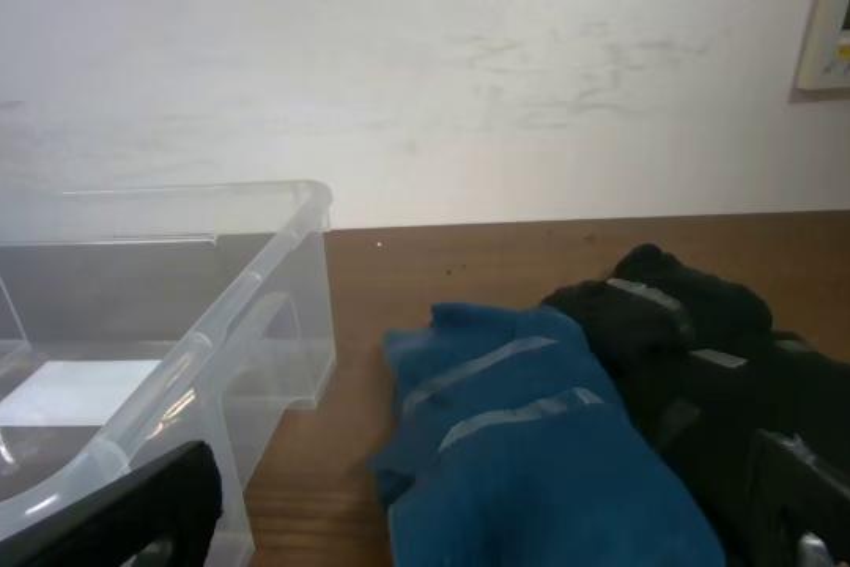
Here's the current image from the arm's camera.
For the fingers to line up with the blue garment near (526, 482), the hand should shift 25 millimeters right.
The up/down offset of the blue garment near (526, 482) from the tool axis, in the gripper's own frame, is 83 millimeters down.
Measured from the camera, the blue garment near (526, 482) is 199 millimeters away.
